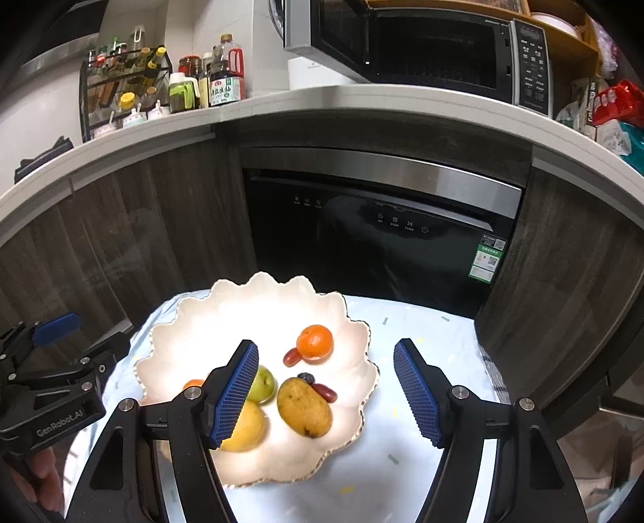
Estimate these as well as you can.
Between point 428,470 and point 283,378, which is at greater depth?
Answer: point 283,378
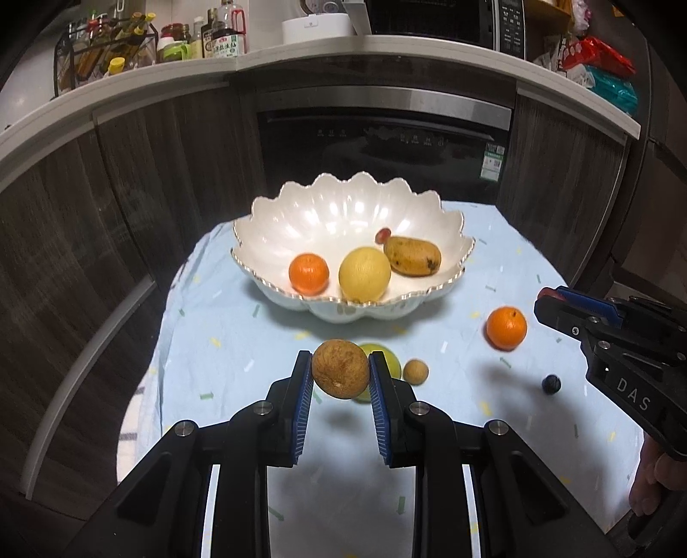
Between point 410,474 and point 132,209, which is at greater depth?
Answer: point 132,209
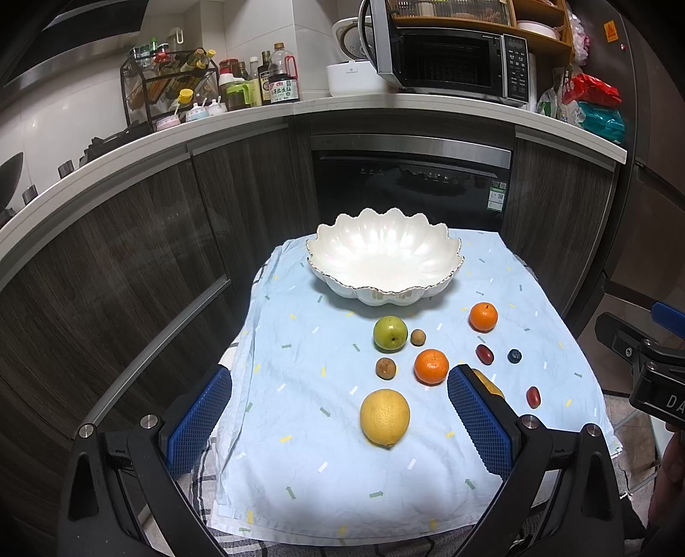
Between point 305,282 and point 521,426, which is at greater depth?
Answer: point 305,282
